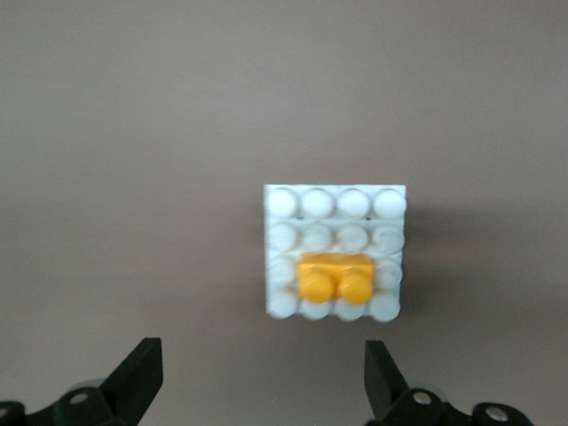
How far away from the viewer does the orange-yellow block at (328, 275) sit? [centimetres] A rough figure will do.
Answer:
Roughly 29 cm.
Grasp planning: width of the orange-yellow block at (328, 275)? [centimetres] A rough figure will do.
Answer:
4 cm, roughly.
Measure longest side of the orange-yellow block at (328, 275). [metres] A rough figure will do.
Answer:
I'd put the orange-yellow block at (328, 275) at 0.06 m.
